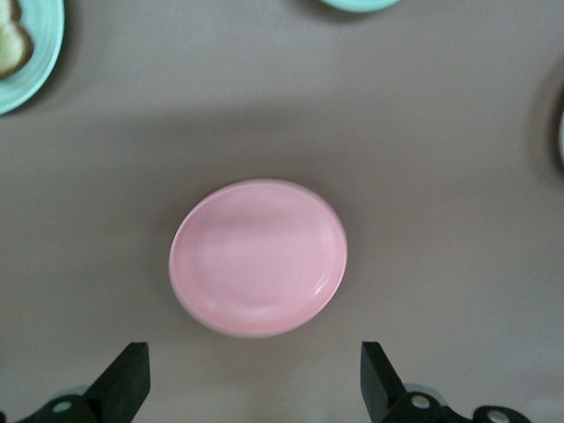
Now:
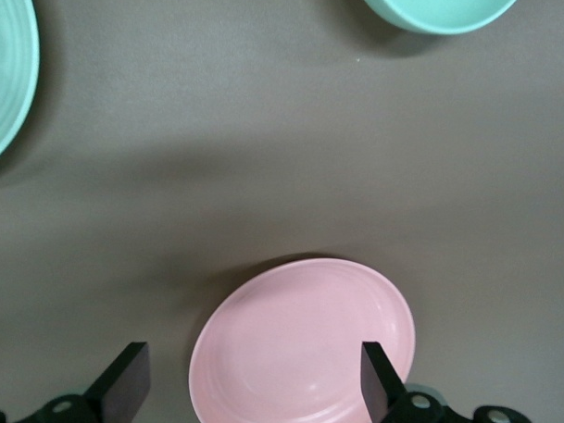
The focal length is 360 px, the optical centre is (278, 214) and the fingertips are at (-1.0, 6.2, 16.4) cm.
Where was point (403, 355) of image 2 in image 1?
[337, 263]
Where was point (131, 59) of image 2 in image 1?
[129, 21]
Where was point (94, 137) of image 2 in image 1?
[104, 77]
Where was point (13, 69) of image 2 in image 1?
[47, 27]
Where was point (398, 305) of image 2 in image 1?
[333, 222]
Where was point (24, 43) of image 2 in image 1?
[54, 8]
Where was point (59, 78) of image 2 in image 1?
[79, 32]
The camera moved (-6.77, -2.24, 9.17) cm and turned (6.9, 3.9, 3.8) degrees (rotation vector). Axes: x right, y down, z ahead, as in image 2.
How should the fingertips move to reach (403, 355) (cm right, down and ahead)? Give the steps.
In image 1: (337, 263)
Lens distortion: small
With the camera's turn undone = (337, 263) rotated by (-6.9, -3.9, -3.8) degrees = (318, 304)
Disparity in x = 318 - 403 = -85 px
Pixels from centre = 318 - 278 = 40 px
Depth = (focal length * move right - pixels from centre * move ahead) / disparity = (360 * (-6.77) - 40 * 9.17) / (-85) = (-2437.2 - 366.8) / (-85) = -2804 / (-85) = 33.0 cm
Right of the camera: about 11.5 cm
Down from the camera: about 13.2 cm
Offset = (right, down, depth) - fingertips = (11.5, 13.2, 33.0) - (-1.0, 6.2, 16.4) = (12.5, 7.0, 16.6) cm
Would the fingertips close on that exact spot? no
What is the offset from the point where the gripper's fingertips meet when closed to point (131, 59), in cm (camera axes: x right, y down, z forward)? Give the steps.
In image 1: (129, 21)
Lens distortion: small
With the camera's turn undone = (129, 21) rotated by (-6.9, -3.9, -3.8) degrees = (97, 79)
Disparity in x = 97 - 131 = -34 px
Pixels from centre = 97 - 278 = -181 px
Depth = (focal length * move right - pixels from centre * move ahead) / disparity = (360 * (-6.77) - (-181) * 9.17) / (-34) = (-2437.2 - (-1659.77)) / (-34) = -777.43 / (-34) = 22.9 cm
Right of the camera: about -9.5 cm
Down from the camera: about -9.9 cm
Offset = (right, down, depth) - fingertips = (-9.5, -9.9, 22.9) - (-1.0, 6.2, 16.4) = (-8.5, -16.1, 6.5) cm
Would the fingertips close on that exact spot? no
